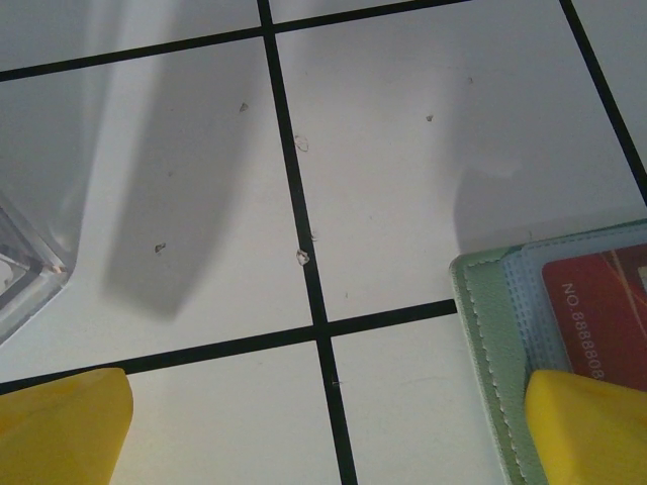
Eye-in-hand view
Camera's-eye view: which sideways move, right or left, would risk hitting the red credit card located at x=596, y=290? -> Right
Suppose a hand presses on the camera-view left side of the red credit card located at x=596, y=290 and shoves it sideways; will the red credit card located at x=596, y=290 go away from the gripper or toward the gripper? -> Away from the gripper
